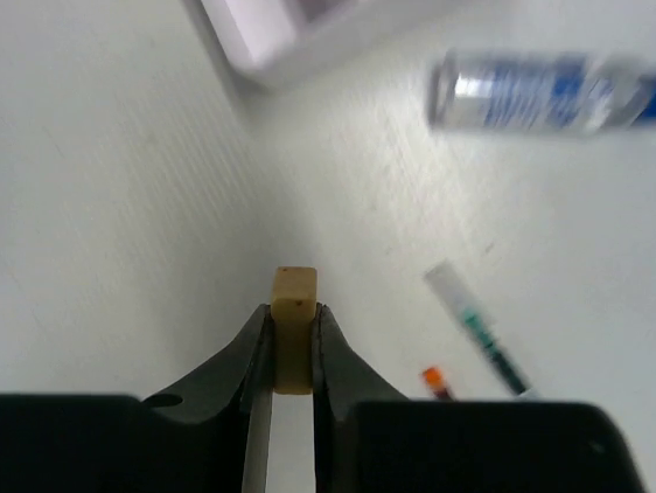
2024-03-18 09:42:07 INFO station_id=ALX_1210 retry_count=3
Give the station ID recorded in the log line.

The station ID is ALX_1210.

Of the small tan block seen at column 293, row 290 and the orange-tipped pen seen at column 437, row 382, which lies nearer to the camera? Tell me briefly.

It's the small tan block.

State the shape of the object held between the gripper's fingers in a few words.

A rectangular block.

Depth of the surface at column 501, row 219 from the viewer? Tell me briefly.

It's about 9.6 inches away.

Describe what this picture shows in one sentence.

A dark gripper holds a small tan block above a pale surface, with a clear and blue bottle, a pen-like object with a green section, an orange-tipped object and part of a white box or tray nearby.

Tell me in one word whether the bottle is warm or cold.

Unknown

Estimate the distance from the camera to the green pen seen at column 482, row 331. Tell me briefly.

Around 9.9 inches.

